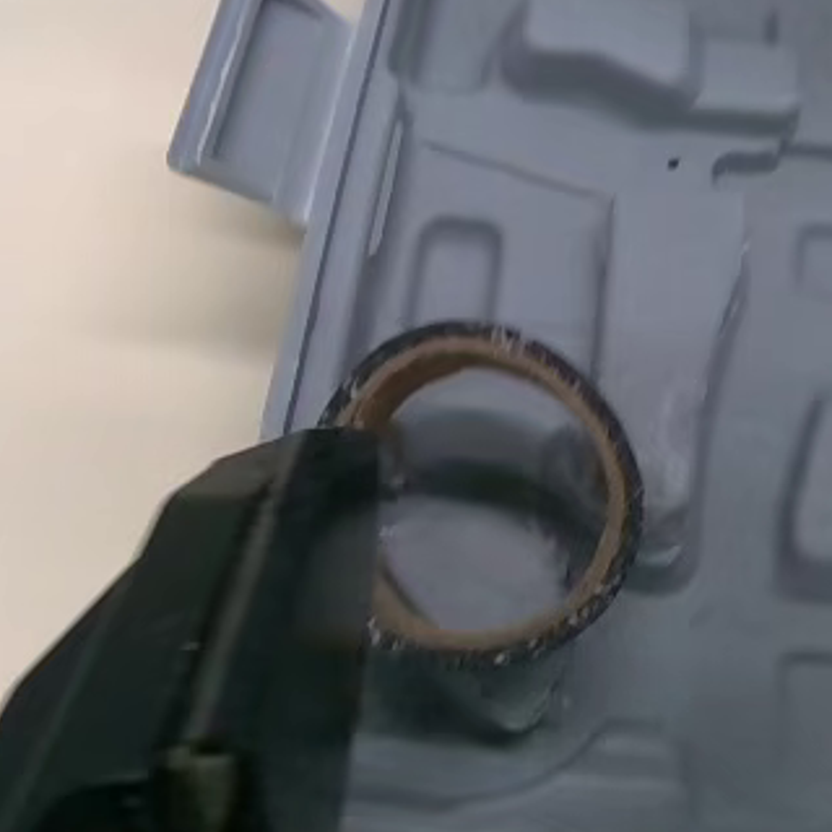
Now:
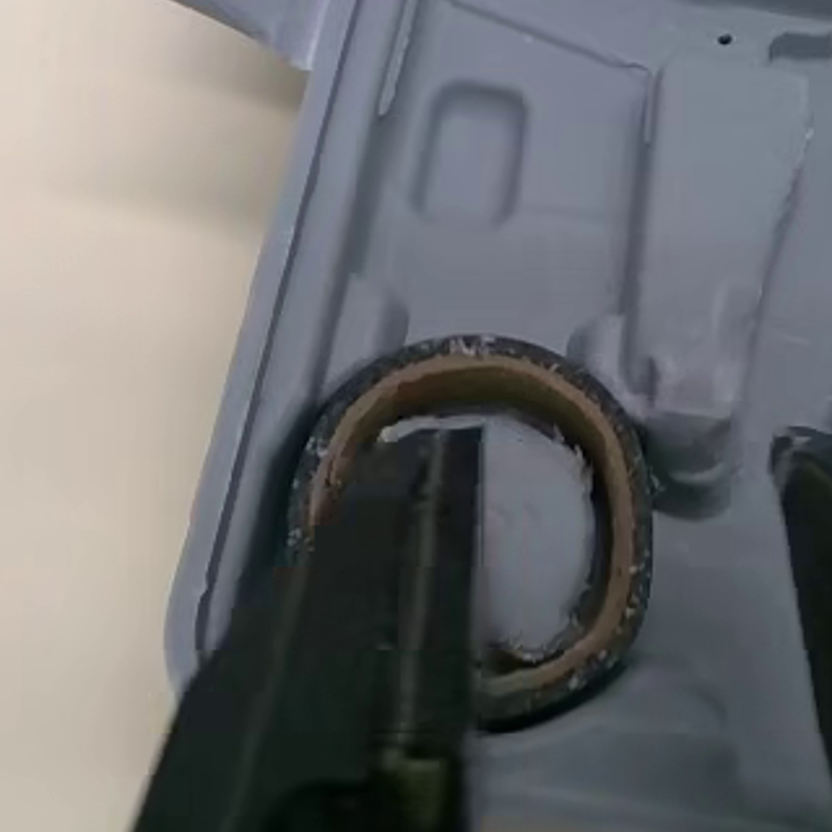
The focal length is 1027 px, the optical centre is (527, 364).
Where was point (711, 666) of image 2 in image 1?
[678, 726]
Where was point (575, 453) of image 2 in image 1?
[550, 542]
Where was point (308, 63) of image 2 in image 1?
[305, 217]
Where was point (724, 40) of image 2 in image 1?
[673, 163]
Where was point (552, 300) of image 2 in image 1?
[527, 406]
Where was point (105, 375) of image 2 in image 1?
[145, 491]
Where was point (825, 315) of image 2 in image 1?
[773, 404]
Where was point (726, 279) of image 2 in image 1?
[675, 380]
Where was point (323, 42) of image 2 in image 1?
[318, 197]
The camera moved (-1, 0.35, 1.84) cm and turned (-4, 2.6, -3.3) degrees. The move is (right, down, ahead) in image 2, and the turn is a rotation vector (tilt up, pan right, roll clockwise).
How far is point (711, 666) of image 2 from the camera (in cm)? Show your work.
Same point in image 1: (678, 726)
Lens distortion: small
Without the rotation = (678, 726) rotated by (4, -2.6, 3.3) degrees = (609, 652)
Parallax in x = 609 - 711 = -102 px
Pixels from centre = 609 - 527 = 82 px
Depth = (focal length * move right - pixels from centre * move ahead) / parallax = (1027 * (-1) - 82 * 1.84) / (-102) = (-1027 - 150.88) / (-102) = -1177.88 / (-102) = 11.5 cm
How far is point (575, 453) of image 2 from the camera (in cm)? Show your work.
Same point in image 1: (550, 542)
Lens distortion: small
Without the rotation = (550, 542) rotated by (4, -2.6, 3.3) degrees = (495, 469)
Parallax in x = 495 - 575 = -80 px
Pixels from centre = 495 - 527 = -32 px
Depth = (focal length * move right - pixels from centre * move ahead) / parallax = (1027 * (-1) - (-32) * 1.84) / (-80) = (-1027 - (-58.88)) / (-80) = -968.12 / (-80) = 12.1 cm
